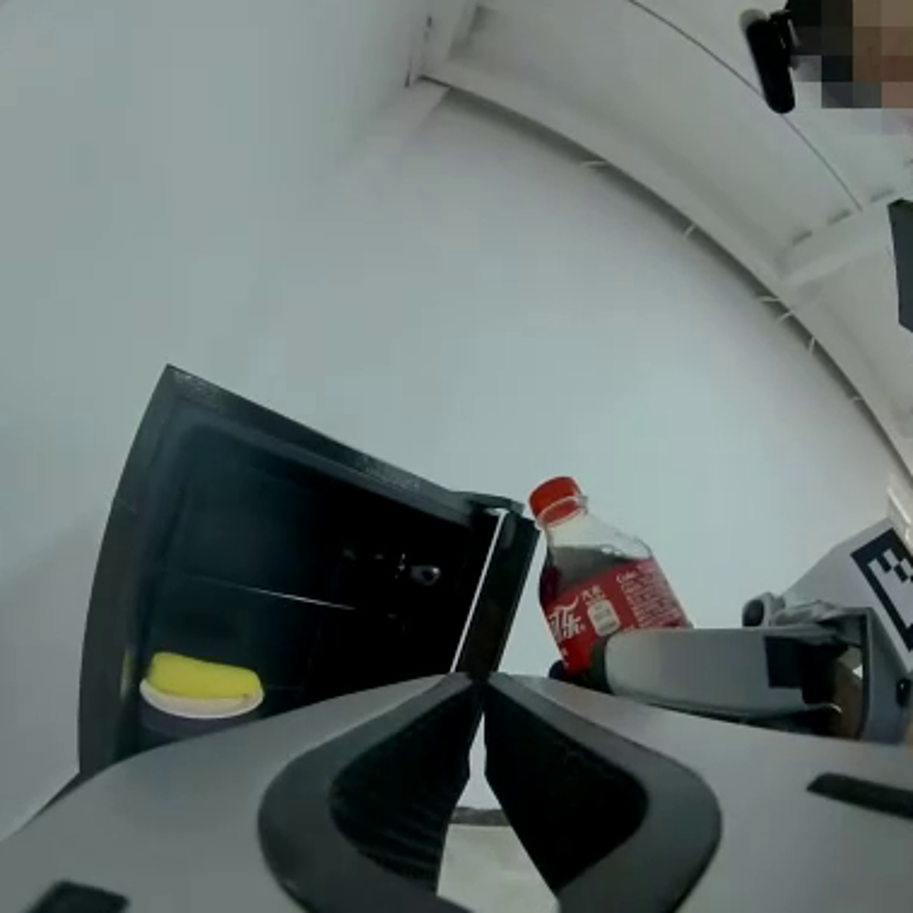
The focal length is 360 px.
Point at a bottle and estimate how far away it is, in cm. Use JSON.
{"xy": [603, 584], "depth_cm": 14.6}
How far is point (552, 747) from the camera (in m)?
0.07
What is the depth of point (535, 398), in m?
1.14
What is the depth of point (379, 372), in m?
1.00
